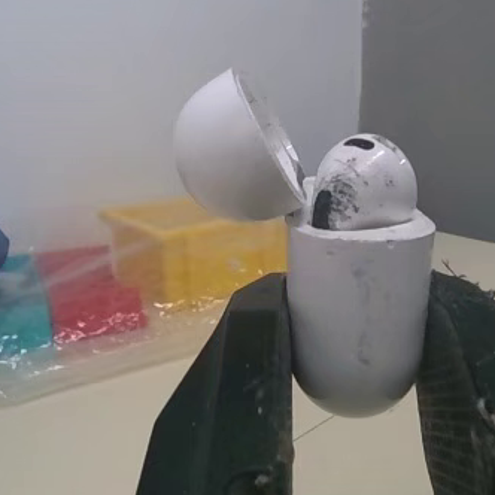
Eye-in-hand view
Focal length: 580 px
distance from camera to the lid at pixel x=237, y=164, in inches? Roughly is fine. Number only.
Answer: 3
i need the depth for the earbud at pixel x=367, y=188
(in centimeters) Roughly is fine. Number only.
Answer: 8
